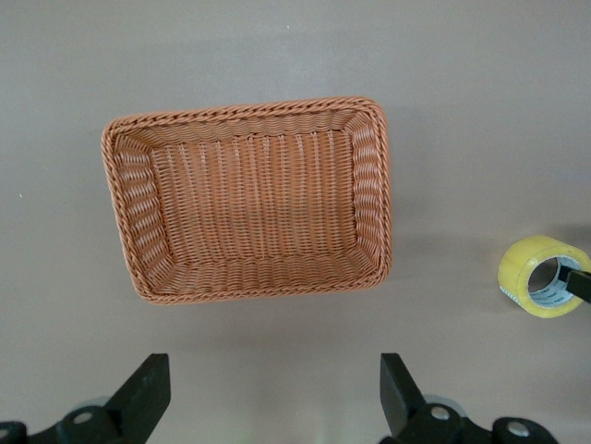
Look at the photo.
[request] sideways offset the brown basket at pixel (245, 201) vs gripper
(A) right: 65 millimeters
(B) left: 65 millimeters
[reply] B
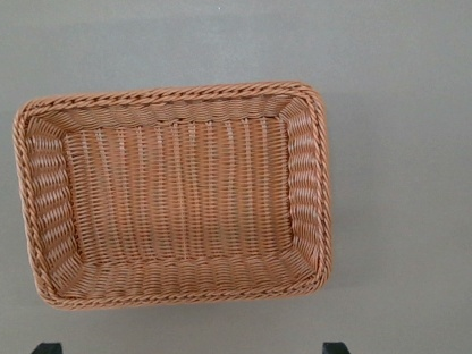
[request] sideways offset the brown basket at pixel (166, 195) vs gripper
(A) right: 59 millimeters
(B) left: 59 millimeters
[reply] B
